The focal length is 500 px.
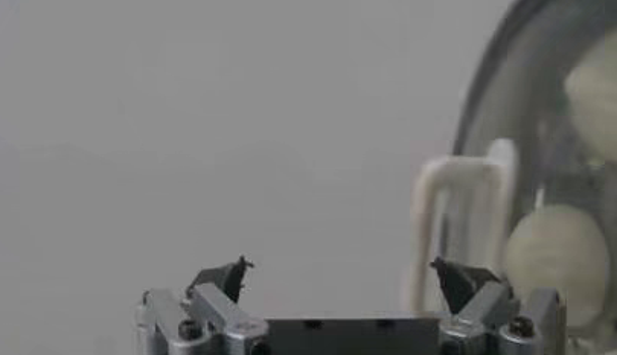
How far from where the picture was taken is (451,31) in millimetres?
587

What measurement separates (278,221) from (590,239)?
31.0 cm

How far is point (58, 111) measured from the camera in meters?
0.546

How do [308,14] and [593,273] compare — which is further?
[308,14]

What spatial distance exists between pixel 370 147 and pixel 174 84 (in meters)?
0.227

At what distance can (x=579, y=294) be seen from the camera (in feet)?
1.035

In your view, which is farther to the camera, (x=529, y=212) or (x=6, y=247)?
(x=6, y=247)

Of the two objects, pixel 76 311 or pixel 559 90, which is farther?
pixel 76 311

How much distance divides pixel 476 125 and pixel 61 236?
17.13 inches

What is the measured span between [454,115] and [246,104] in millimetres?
240

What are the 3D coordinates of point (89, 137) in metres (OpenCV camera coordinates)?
(-0.238, -0.043, 0.545)

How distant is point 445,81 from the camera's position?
58.1 centimetres

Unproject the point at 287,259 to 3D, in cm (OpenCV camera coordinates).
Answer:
(-2.3, 8.8, 54.6)

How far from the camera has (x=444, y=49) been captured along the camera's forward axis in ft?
1.919

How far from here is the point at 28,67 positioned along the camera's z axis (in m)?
0.546

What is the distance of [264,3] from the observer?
568 millimetres

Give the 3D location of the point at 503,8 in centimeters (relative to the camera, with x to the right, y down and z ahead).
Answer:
(23.5, -20.4, 59.5)

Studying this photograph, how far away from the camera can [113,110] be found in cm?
54.3

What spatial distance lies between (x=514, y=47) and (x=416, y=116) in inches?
9.74

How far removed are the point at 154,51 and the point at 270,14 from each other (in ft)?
0.444

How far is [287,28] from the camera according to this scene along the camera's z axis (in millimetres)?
568
